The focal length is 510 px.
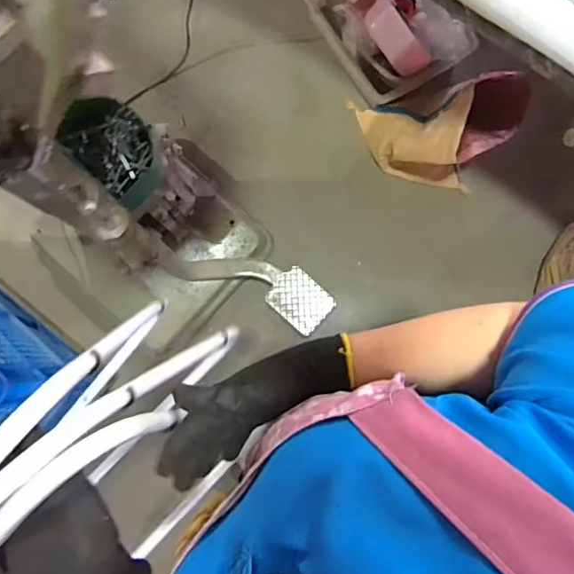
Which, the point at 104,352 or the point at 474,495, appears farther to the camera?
the point at 104,352

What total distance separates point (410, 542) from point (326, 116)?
5.085ft

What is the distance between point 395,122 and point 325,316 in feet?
2.104

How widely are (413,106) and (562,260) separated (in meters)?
0.621

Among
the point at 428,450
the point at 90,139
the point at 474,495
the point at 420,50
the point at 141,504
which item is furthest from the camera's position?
the point at 420,50

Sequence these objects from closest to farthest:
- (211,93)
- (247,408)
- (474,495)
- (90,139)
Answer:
(474,495), (247,408), (90,139), (211,93)

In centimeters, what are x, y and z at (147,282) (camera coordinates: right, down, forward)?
(-36.6, -1.3, 135.9)

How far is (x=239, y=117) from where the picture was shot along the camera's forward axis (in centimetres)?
165.2

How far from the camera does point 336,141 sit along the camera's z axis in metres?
1.585

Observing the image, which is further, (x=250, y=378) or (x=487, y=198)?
(x=487, y=198)

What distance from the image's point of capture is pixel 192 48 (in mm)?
1605

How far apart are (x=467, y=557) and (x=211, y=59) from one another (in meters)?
1.706

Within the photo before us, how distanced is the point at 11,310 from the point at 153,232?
39.0cm

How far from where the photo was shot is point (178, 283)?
4.554 feet

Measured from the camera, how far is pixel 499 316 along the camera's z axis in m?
0.392

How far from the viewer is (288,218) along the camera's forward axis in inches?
61.16

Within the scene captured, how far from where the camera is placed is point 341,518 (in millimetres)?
234

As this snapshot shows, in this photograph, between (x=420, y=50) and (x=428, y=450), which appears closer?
(x=428, y=450)

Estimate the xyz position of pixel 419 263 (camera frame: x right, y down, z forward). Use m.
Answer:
(0.388, -0.068, 1.488)

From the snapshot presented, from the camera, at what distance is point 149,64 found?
61.35 inches

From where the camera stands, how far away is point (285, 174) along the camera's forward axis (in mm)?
1590

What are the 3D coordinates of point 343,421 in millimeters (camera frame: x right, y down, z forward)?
(31, 74, 281)

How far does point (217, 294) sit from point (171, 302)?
0.129 meters
